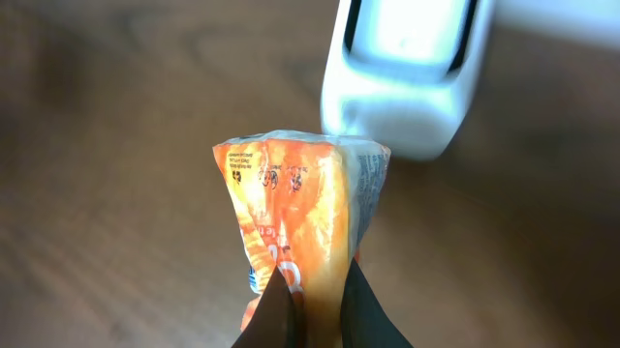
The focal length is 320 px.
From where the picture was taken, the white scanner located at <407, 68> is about 0.19 m away.
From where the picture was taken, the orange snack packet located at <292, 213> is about 0.08 m away.
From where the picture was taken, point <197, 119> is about 0.27 m away.
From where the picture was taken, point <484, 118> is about 0.24 m away.
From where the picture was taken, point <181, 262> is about 0.24 m away.
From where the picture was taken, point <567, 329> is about 0.19 m away.
